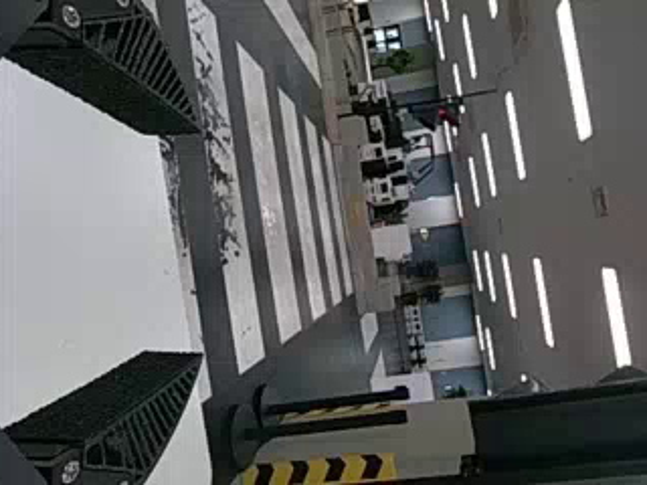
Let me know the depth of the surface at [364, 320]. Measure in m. 7.158
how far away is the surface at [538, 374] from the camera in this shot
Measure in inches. 271.2
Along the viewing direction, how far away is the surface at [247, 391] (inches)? 100.8
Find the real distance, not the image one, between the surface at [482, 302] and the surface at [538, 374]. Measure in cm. 536.7
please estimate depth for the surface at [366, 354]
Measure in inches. 268.1
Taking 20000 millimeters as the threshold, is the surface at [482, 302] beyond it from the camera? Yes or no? no
